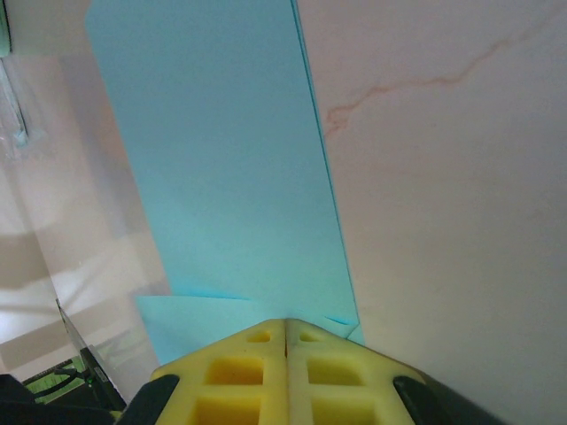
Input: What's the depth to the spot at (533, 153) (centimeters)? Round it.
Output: 4 centimeters
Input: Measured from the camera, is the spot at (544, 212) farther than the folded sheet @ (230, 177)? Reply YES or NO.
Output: NO
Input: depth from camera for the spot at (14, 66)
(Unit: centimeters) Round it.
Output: 29 centimeters
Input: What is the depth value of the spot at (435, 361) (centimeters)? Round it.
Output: 6 centimeters
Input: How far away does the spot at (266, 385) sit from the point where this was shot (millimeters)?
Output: 61 millimeters
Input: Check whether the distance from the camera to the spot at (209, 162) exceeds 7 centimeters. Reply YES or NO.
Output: YES
